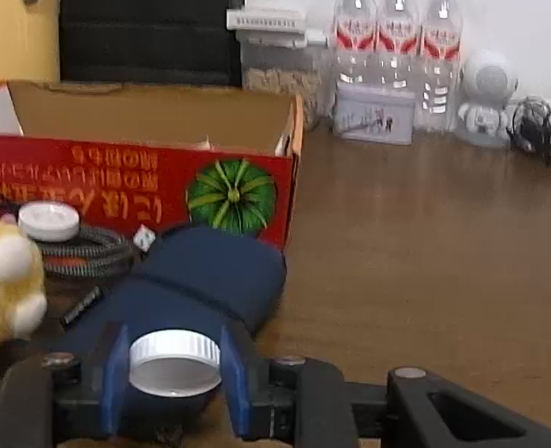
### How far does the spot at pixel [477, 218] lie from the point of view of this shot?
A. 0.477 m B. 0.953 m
A

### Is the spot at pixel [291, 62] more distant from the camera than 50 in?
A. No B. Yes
A

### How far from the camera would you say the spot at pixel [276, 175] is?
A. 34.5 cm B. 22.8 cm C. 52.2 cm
A

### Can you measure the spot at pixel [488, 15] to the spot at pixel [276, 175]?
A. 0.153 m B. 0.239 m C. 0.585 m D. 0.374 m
C

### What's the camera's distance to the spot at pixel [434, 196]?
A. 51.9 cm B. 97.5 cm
A

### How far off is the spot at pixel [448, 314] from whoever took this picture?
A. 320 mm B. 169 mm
A

